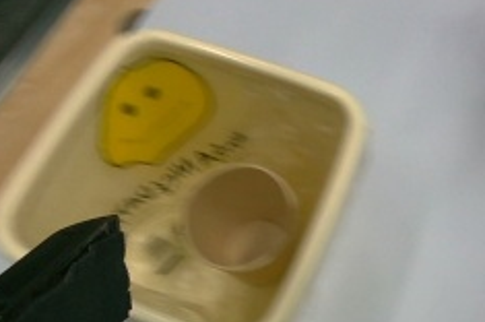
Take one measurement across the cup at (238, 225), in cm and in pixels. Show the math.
Real span ≈ 8.6 cm
Endpoints: (229, 271), (252, 166)
Span in the image = √((252 − 229)² + (271 − 166)²) = 107 px
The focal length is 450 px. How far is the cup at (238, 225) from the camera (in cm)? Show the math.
Distance = focal length × real span / span in the image = 450 × 8.6 / 107 = 36.2 cm
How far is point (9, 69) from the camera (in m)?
1.297
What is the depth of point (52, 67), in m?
0.470
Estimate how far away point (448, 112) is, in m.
0.414
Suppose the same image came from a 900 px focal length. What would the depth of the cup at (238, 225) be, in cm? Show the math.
Distance = focal length × real span / span in the image = 900 × 8.6 / 107 = 72.3 cm
